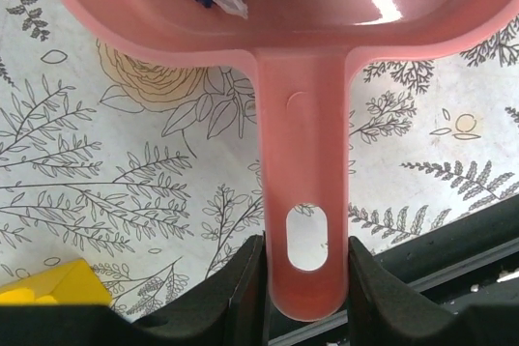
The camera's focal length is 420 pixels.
- Determine the left-right offset of the pink dustpan at pixel (387, 5) from the fingertips.
- Right 1.0 in.
- Robot, how far forward along the approach axis is the pink dustpan at pixel (387, 5) from your fingertips?
- 2.0 in.
